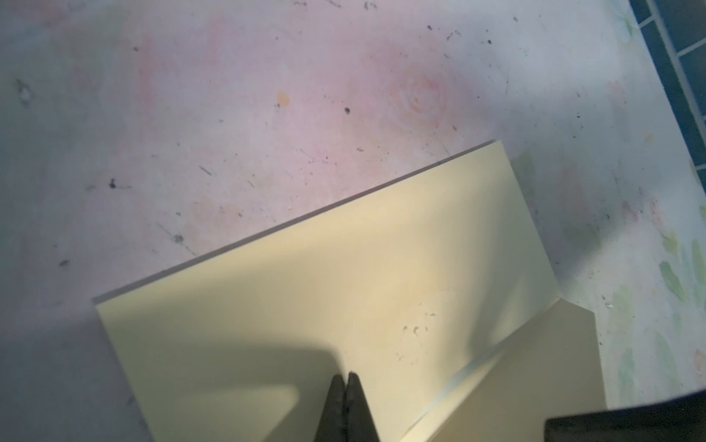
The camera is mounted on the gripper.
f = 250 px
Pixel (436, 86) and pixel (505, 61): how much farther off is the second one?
3.5 cm
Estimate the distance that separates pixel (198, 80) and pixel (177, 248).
6.6 cm
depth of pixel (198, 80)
10.2 cm
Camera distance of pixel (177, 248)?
9.0 cm
